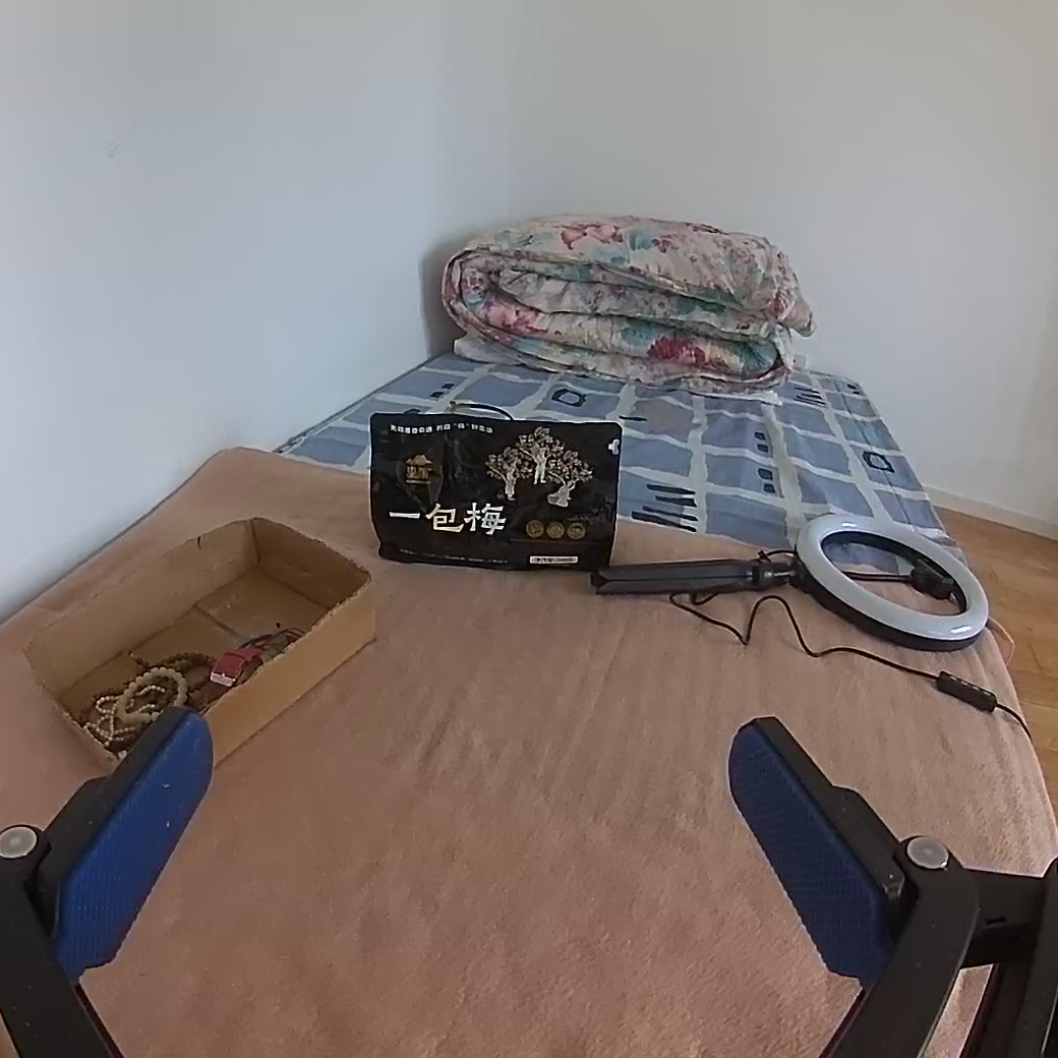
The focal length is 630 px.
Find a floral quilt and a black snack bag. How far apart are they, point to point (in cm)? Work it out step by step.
Floral quilt: at (654, 302), depth ~ 112.1 cm
Black snack bag: at (473, 490), depth ~ 59.2 cm
Difference in the image plane ~ 54.1 cm
Depth difference = 112.1 - 59.2 = 52.9 cm
Straight-line distance = sqrt(difference in the image plane**2 + depth difference**2) = sqrt(54.1**2 + 52.9**2) = 75.7 cm
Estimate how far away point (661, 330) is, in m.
1.16
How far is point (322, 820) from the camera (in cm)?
36.6
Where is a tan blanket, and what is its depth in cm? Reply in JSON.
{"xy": [479, 894], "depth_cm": 32.2}
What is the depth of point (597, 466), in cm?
57.0
